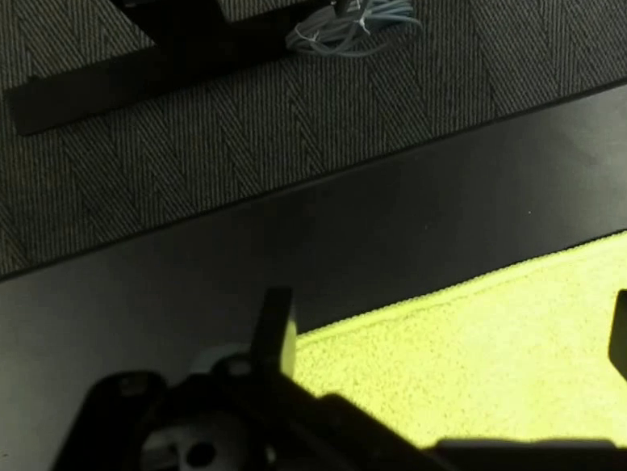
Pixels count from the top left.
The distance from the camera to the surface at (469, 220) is 265 millimetres.
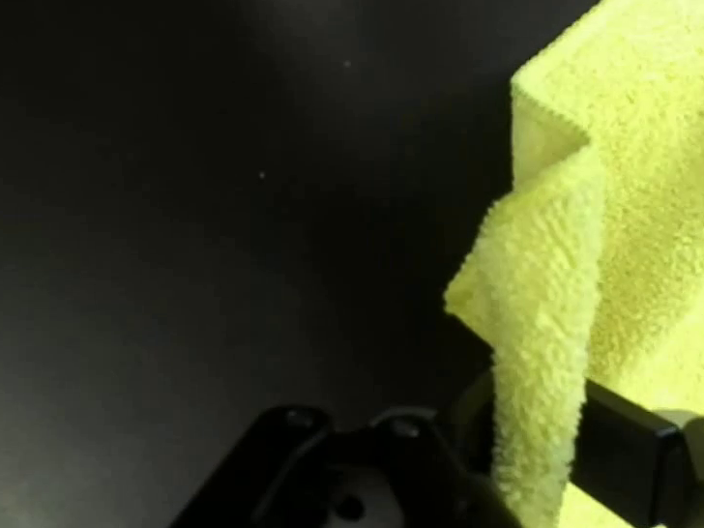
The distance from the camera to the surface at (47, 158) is 182 millimetres.
